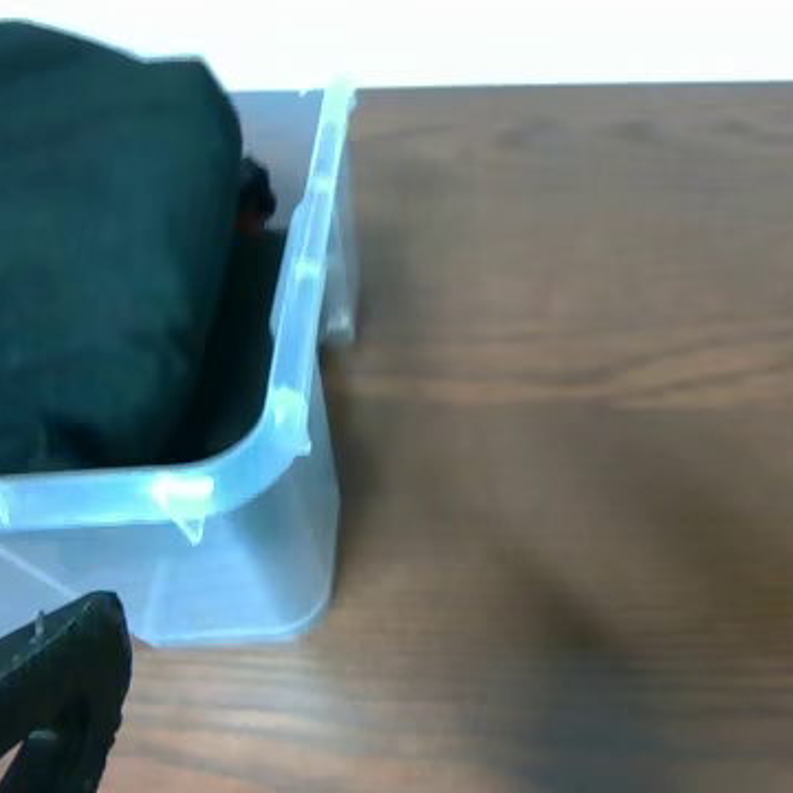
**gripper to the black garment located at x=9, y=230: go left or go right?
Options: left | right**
left

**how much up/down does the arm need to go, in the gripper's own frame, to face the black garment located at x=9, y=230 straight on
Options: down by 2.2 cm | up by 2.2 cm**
up by 2.2 cm

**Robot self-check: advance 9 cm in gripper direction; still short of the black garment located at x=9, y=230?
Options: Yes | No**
Yes

